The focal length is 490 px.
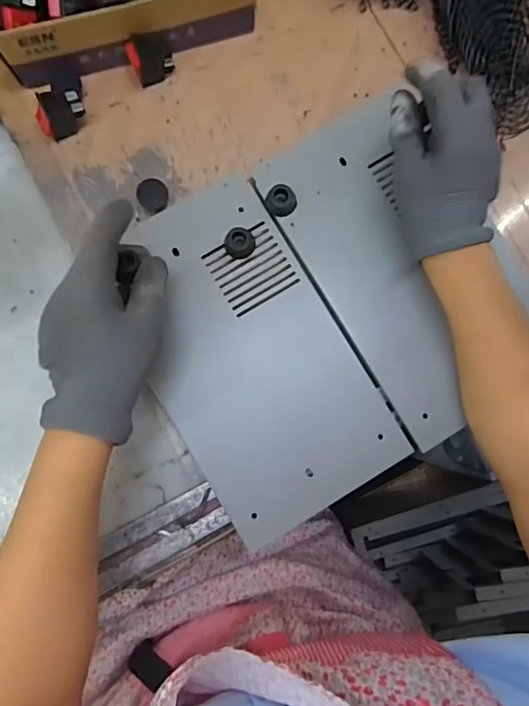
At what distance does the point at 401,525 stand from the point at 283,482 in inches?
15.08

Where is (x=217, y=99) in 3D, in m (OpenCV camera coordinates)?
(-0.039, -0.218, 0.437)

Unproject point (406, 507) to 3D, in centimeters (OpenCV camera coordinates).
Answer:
(20.8, 22.7, 69.3)

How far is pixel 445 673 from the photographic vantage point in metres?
0.239

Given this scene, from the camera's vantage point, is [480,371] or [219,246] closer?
[480,371]

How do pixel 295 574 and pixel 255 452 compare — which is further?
pixel 295 574

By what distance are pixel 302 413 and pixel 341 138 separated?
228 mm

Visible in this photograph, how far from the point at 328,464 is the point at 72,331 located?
8.37 inches

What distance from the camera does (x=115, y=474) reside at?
0.402 meters

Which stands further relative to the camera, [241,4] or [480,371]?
[241,4]

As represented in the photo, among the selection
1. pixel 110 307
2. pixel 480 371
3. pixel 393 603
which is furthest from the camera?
pixel 393 603

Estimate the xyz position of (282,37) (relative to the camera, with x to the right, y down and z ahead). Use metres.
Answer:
(0.017, -0.273, 0.441)

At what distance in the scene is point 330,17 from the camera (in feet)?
1.453

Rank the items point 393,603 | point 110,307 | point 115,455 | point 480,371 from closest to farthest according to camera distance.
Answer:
point 110,307 < point 480,371 < point 115,455 < point 393,603

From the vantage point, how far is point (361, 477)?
0.381m

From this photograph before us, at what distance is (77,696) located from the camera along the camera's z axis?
305 millimetres

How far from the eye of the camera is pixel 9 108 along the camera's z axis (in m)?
0.433

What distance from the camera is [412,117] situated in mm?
354

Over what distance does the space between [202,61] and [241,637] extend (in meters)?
0.496

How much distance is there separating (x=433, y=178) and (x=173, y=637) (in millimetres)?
449

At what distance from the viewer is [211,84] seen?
43.8 centimetres

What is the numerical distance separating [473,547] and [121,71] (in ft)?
2.308

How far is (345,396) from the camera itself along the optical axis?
0.391 metres
